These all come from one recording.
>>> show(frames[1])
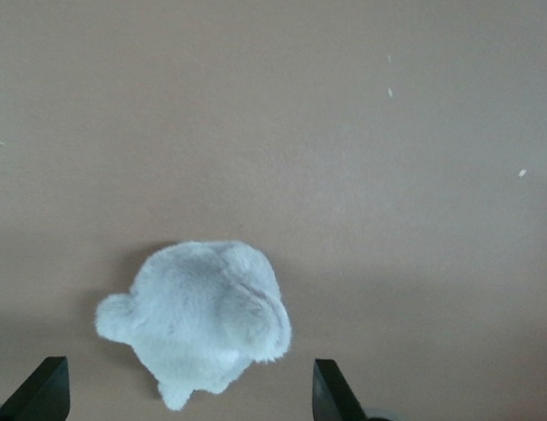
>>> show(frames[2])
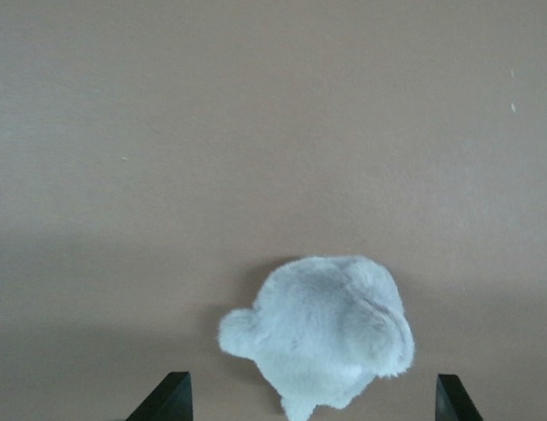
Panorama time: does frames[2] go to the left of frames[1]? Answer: yes
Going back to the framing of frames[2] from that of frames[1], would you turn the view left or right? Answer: left
